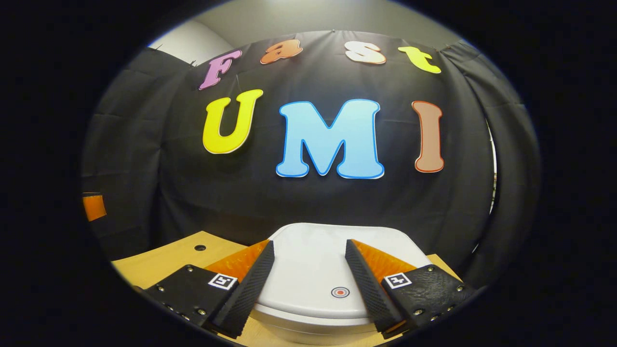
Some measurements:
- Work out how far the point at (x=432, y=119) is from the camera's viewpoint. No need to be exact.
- Approximately 15 inches
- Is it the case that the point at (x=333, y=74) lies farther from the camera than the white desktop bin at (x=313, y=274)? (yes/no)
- Yes
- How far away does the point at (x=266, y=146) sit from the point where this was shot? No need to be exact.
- Approximately 20 inches
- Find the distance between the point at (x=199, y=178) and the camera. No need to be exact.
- Approximately 22 inches
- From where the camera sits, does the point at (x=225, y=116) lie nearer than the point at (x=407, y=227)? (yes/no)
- No
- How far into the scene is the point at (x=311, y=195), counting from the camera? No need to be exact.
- Approximately 19 inches
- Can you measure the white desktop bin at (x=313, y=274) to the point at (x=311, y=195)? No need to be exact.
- Approximately 15 inches
